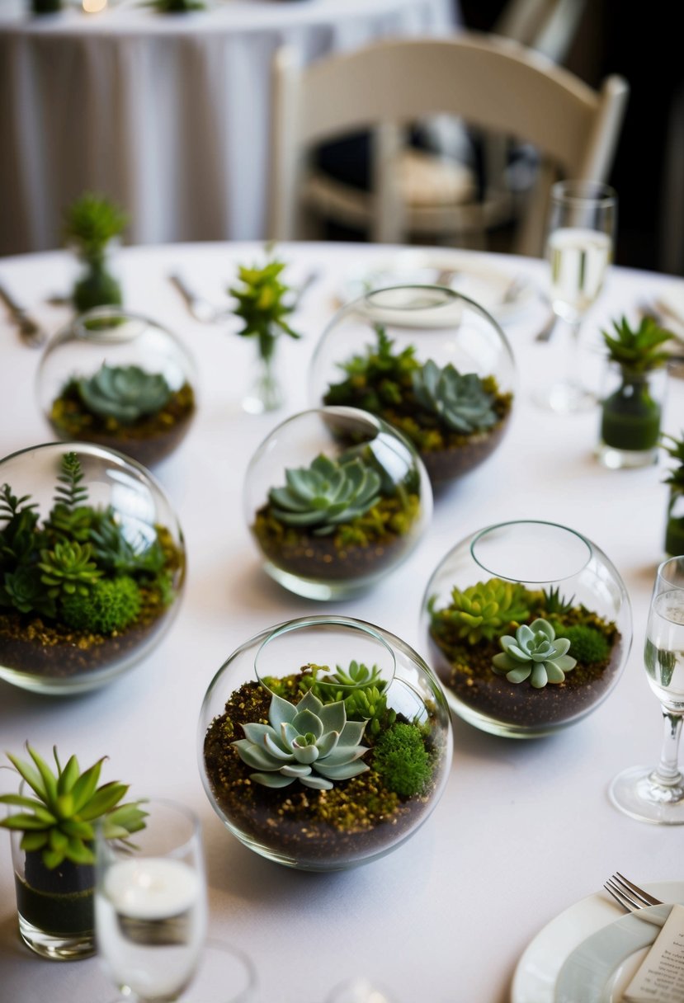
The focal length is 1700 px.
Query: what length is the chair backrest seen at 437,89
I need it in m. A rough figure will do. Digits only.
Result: 0.4
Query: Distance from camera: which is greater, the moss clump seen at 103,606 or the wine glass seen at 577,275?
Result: wine glass
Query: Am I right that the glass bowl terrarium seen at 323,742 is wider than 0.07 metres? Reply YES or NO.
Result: YES
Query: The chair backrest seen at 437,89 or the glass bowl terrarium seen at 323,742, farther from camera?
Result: chair backrest
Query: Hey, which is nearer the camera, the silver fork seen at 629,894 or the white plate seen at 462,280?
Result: silver fork
